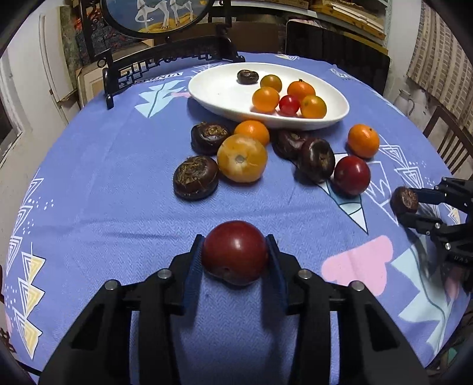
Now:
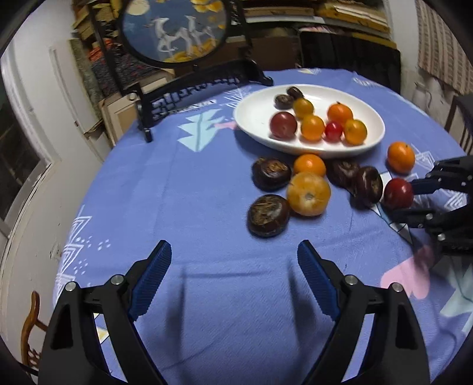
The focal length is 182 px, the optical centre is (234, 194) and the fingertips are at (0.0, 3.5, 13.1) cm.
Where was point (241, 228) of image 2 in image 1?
[168, 189]
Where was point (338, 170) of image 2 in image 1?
[284, 140]
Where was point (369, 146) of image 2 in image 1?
[325, 121]
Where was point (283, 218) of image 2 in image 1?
[208, 179]
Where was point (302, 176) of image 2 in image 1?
[235, 137]
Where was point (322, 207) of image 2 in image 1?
[256, 172]
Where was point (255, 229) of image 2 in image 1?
[178, 190]
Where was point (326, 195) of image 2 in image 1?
[260, 159]
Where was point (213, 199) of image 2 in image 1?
[149, 161]
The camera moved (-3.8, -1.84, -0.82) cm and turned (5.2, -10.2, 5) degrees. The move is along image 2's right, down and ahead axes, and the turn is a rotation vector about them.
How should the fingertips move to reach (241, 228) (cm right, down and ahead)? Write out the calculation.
In image 1: (168, 189)
Lens distortion: too large to triangulate
Depth by eye ≈ 17.4 cm
Right of the camera = (x - centre x) * depth / focal length = (241 - 234) * 17.4 / 182 = 0.7 cm
Down from the camera = (y - centre y) * depth / focal length = (228 - 194) * 17.4 / 182 = 3.3 cm
Offset = (right, down, depth) - fingertips = (0.7, 3.3, 17.4) - (0.0, 3.5, 13.1) = (0.7, -0.2, 4.3) cm
Between the fingers? no
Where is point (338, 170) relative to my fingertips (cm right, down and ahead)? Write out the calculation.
In image 1: (284, 140)
Lens distortion: too large to triangulate
Depth by eye ≈ 17.7 cm
Right of the camera ≈ 11.7 cm
Down from the camera ≈ -2.7 cm
Offset = (right, down, depth) - fingertips = (11.7, -2.7, 17.7) - (0.0, 3.5, 13.1) = (11.7, -6.2, 4.6) cm
Between the fingers? no
